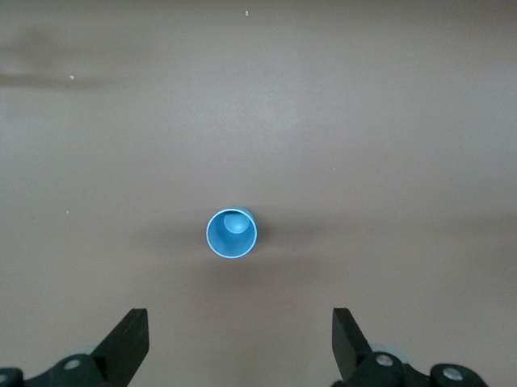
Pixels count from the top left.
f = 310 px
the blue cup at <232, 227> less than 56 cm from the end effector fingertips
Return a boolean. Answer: True
